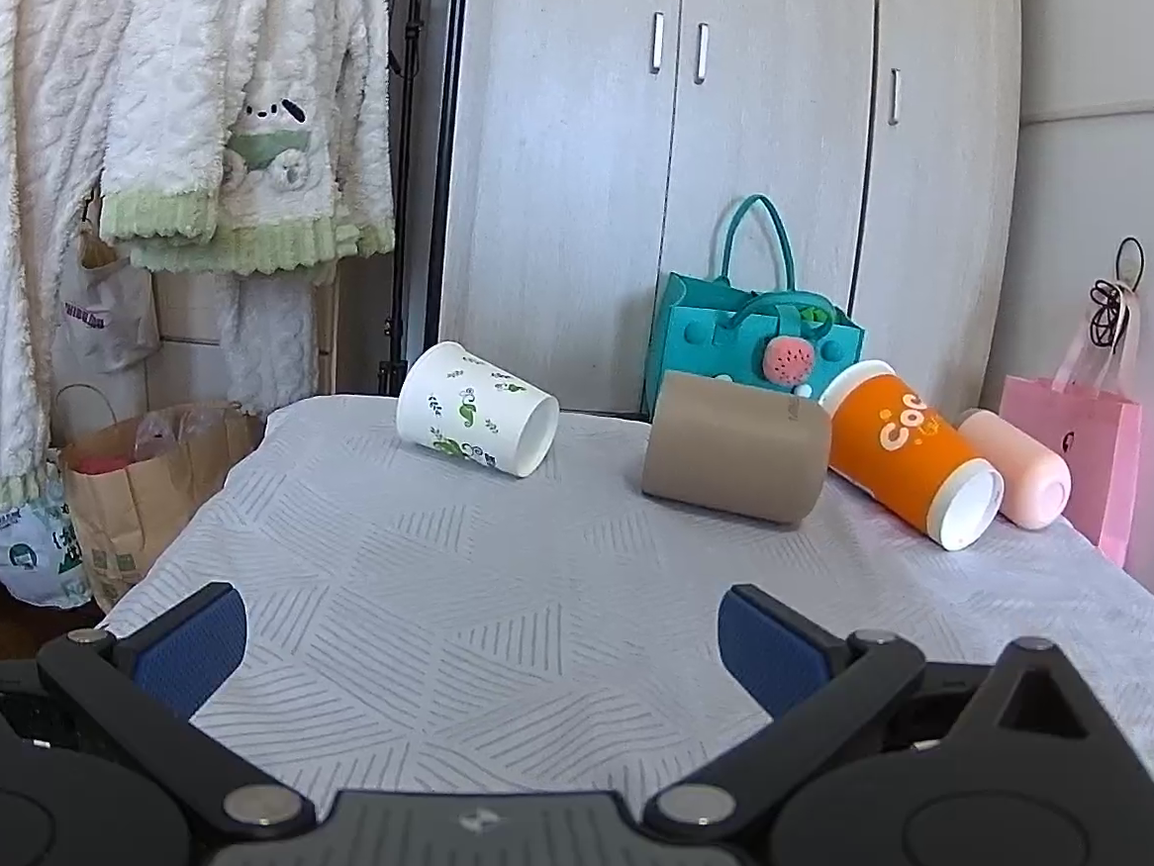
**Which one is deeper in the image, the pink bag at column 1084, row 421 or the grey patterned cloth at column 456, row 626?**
the pink bag

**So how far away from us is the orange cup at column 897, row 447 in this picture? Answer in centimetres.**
41.8 centimetres

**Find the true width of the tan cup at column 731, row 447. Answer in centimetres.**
7.2 centimetres

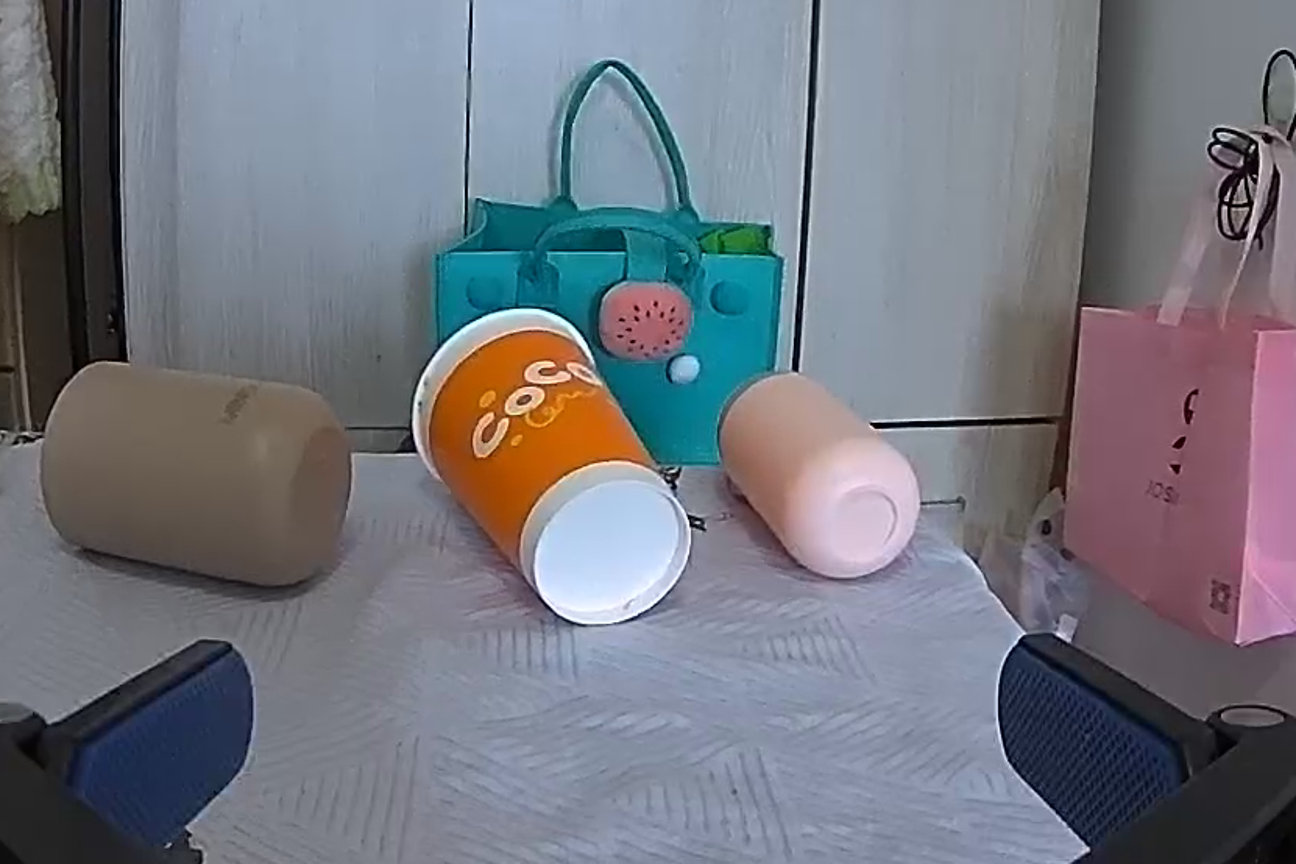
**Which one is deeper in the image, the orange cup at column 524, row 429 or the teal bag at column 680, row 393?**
the teal bag

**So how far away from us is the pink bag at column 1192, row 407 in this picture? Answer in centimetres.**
93.8 centimetres

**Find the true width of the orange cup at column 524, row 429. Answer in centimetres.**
7.0 centimetres

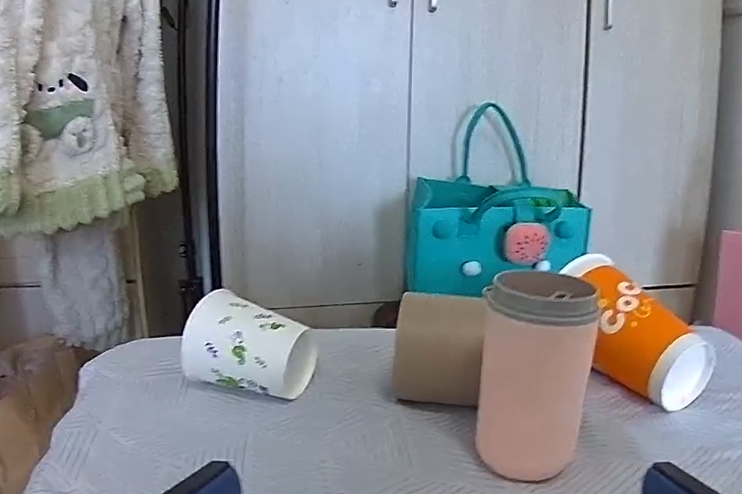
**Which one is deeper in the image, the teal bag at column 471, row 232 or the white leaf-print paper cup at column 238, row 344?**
the teal bag

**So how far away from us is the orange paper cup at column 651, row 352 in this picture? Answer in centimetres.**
44.6 centimetres

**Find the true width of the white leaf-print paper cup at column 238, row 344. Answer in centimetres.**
6.0 centimetres

